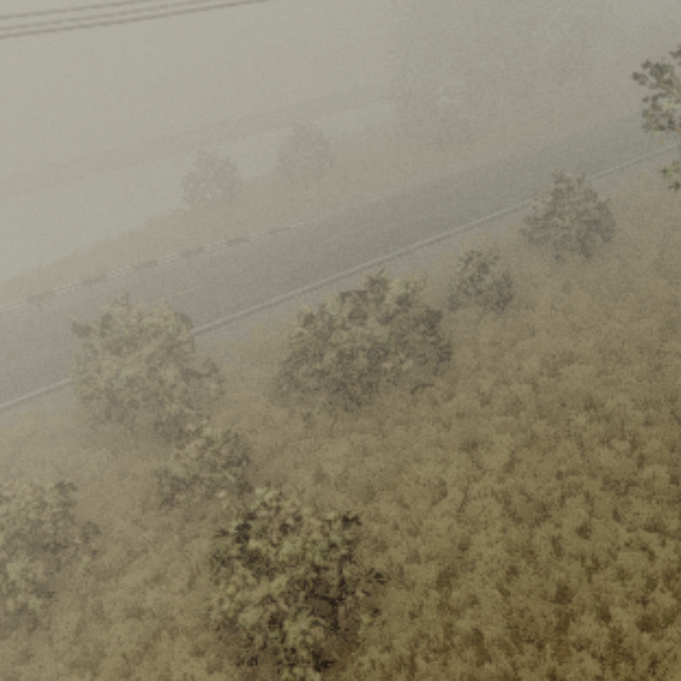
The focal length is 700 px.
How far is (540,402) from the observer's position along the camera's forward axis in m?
17.6

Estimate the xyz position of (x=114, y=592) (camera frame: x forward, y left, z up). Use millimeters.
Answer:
(15790, 4357, -4860)

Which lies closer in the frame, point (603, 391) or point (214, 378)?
point (603, 391)

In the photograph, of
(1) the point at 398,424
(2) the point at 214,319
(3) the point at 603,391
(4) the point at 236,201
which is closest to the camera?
(3) the point at 603,391

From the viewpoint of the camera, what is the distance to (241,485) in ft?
55.4

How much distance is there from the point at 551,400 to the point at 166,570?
30.5 ft

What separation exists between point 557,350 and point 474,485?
554 centimetres

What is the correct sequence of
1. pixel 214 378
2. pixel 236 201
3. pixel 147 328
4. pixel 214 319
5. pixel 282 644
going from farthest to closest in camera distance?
pixel 236 201
pixel 214 319
pixel 214 378
pixel 147 328
pixel 282 644

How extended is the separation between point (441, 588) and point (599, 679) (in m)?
3.23

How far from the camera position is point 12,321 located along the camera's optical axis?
30560 millimetres

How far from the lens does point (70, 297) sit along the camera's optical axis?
31.7 meters

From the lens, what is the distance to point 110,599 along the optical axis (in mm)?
15524

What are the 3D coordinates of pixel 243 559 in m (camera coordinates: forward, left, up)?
(12.72, 1.50, -3.52)

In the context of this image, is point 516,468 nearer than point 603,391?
Yes

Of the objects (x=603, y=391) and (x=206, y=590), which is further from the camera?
(x=603, y=391)

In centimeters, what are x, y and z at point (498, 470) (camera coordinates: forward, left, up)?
(1572, -357, -278)

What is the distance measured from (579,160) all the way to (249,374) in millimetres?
20791

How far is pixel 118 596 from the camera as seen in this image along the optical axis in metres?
15.5

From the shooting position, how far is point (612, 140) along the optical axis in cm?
3447

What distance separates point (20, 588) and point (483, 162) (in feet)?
94.8
